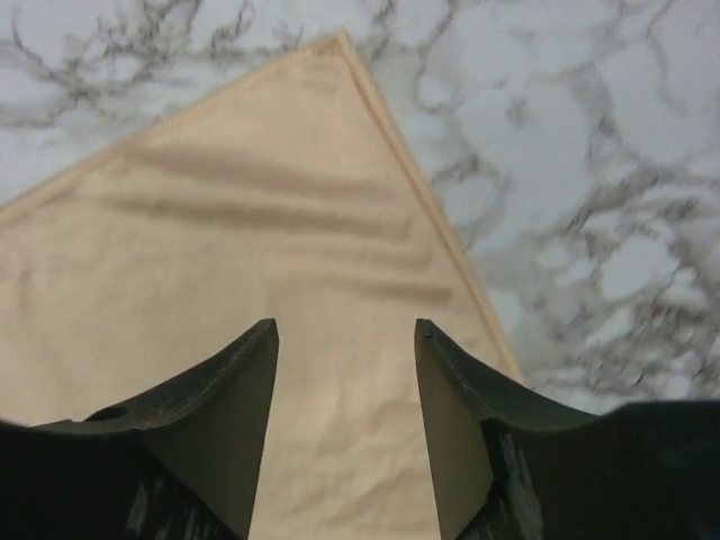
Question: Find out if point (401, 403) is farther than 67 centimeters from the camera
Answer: nope

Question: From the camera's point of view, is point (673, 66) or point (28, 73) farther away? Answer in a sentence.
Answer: That's point (673, 66).

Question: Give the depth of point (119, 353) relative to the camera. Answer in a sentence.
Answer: It's roughly 25.1 centimeters from the lens.

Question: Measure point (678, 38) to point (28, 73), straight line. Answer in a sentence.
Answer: They're about 36.9 centimeters apart.

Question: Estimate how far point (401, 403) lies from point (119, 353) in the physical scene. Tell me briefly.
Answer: ~17.1 centimeters

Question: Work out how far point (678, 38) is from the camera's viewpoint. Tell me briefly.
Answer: Approximately 26.9 centimeters.

